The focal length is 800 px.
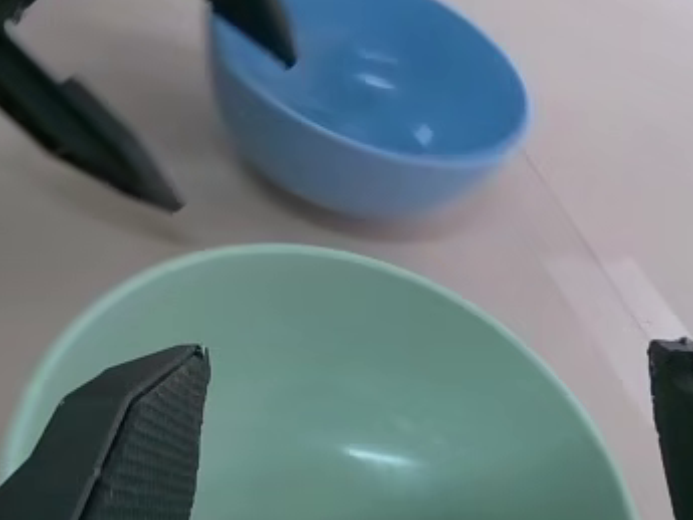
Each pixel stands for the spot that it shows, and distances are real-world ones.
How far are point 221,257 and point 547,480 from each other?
0.321 feet

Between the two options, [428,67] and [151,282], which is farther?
[428,67]

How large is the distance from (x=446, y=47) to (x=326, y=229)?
10.6cm

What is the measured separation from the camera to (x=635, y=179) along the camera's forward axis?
1.419 feet

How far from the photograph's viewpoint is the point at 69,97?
22.2 cm

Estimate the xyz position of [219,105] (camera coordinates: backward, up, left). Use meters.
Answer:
(-0.285, 0.055, 0.045)

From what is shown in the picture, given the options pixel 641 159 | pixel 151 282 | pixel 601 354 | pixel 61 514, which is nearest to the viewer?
pixel 61 514

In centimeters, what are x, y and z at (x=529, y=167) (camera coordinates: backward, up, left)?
(-39.7, 4.6, -9.1)

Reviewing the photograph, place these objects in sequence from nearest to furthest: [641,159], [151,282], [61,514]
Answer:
[61,514] → [151,282] → [641,159]

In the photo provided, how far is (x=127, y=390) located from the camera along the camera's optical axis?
0.264 ft

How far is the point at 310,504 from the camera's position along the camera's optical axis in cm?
21.6

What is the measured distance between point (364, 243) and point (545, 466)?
132mm

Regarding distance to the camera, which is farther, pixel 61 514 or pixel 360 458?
pixel 360 458

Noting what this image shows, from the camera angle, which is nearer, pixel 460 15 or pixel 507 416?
pixel 507 416

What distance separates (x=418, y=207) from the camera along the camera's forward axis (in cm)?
29.9

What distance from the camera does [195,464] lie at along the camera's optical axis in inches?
3.91

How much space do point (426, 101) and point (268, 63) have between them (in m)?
0.077

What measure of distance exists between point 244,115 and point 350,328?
0.100 m

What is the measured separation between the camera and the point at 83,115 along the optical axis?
0.223 m

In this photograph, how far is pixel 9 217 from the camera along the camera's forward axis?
250mm

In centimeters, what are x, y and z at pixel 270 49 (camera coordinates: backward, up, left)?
(-27.4, 7.2, 2.6)

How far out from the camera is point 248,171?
0.309 metres

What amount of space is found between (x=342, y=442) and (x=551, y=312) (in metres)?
0.140
